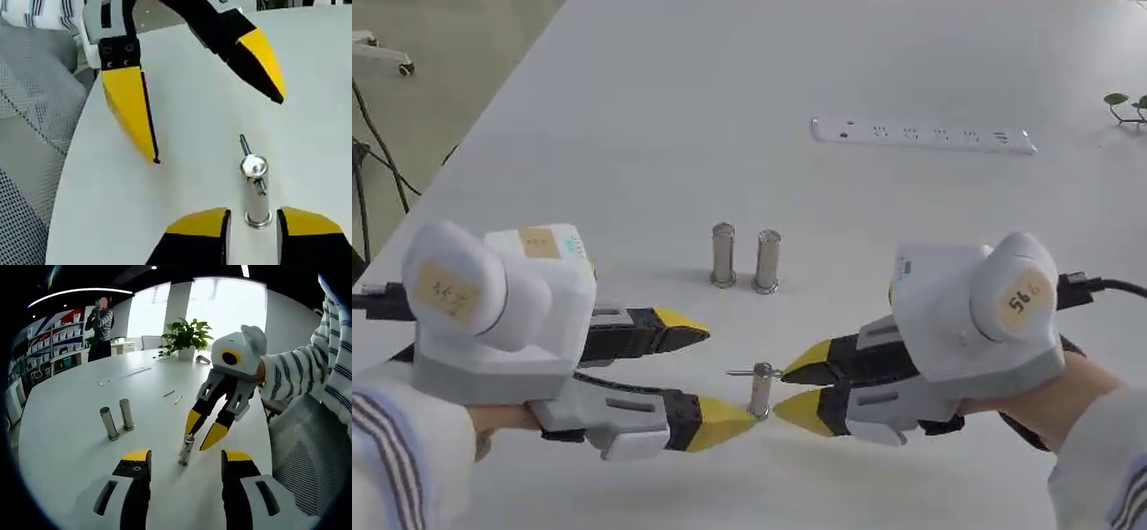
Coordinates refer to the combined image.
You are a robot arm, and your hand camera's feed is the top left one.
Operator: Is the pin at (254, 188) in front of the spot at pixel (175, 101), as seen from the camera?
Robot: yes
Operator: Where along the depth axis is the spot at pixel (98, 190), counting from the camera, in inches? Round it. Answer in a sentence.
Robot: Along the camera's viewing axis, the spot at pixel (98, 190) is 8 in out.
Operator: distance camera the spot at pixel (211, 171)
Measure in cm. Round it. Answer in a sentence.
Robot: The camera sees the spot at pixel (211, 171) at a depth of 19 cm.
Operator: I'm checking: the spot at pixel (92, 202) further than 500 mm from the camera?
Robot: no
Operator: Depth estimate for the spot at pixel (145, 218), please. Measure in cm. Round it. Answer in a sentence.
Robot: In this image, the depth of the spot at pixel (145, 218) is roughly 18 cm.
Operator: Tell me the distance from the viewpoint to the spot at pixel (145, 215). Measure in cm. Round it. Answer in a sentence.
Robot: In this image, the depth of the spot at pixel (145, 215) is roughly 18 cm.
